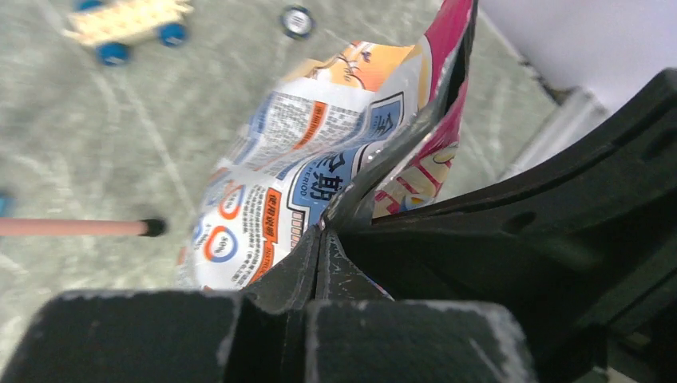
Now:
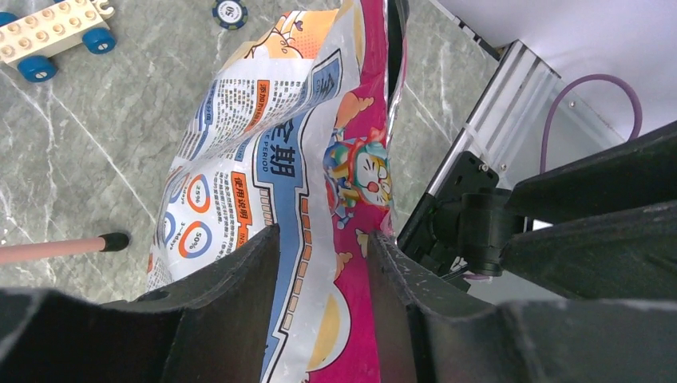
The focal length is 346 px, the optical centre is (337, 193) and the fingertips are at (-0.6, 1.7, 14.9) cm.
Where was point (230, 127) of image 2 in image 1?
[279, 140]
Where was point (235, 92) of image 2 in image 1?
[290, 108]
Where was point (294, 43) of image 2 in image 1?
[359, 73]
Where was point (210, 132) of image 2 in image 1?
[259, 141]
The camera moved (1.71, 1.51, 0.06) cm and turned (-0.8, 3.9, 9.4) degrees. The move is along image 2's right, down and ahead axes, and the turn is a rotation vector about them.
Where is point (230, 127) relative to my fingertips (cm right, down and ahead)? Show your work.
Same point in image 1: (279, 140)
Lens distortion: small
Without the rotation = (279, 140) rotated by (0.8, -3.9, -9.4) degrees = (246, 147)
Disparity in y = 147 − 127 = 20 px
Pixels from centre = 147 − 193 = -46 px
Depth = (focal length × move down − pixels from centre × move ahead) ÷ disparity = (346 × 1.51 − (-46) × 0.06) ÷ 20 = (522.46 − (-2.76)) ÷ 20 = 525.22 ÷ 20 = 26.3 cm
Right of the camera = (x − centre x) × depth ÷ focal length = (230 − 337) × 26.3 ÷ 346 = -8.1 cm
Down from the camera = (y − centre y) × depth ÷ focal length = (127 − 193) × 26.3 ÷ 346 = -5.0 cm
From the fingertips = (right, down, depth) − fingertips = (-8.1, -5.0, 26.3) − (-0.6, 1.7, 14.9) = (-7.5, -6.7, 11.4) cm
Between the fingers? no
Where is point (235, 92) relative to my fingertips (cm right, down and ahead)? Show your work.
Same point in image 1: (290, 108)
Lens distortion: small
Without the rotation = (290, 108) rotated by (0.8, -3.9, -9.4) degrees = (252, 113)
Disparity in y = 113 − 92 = 21 px
Pixels from centre = 113 − 193 = -80 px
Depth = (focal length × move down − pixels from centre × move ahead) ÷ disparity = (346 × 1.51 − (-80) × 0.06) ÷ 21 = (522.46 − (-4.8)) ÷ 21 = 527.26 ÷ 21 = 25.1 cm
Right of the camera = (x − centre x) × depth ÷ focal length = (235 − 337) × 25.1 ÷ 346 = -7.4 cm
Down from the camera = (y − centre y) × depth ÷ focal length = (92 − 193) × 25.1 ÷ 346 = -7.3 cm
From the fingertips = (right, down, depth) − fingertips = (-7.4, -7.3, 25.1) − (-0.6, 1.7, 14.9) = (-6.8, -9.0, 10.2) cm
Between the fingers? no
